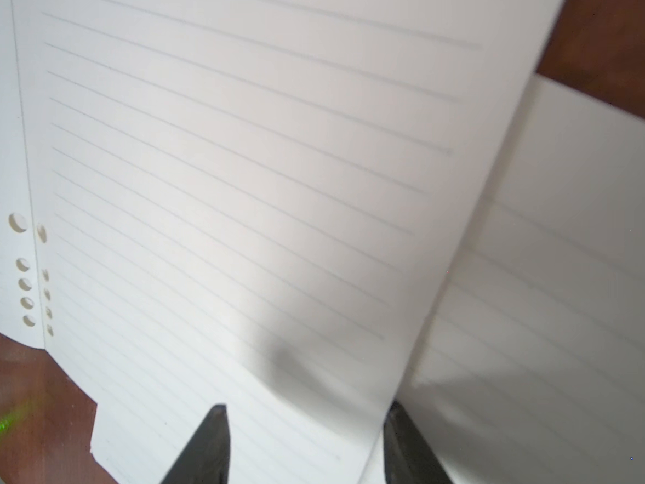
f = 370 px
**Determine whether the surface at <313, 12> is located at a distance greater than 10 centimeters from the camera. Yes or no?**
no

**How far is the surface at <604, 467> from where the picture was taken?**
8.0 centimeters

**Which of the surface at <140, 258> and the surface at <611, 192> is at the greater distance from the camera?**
the surface at <140, 258>

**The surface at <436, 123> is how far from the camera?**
6.9 centimeters

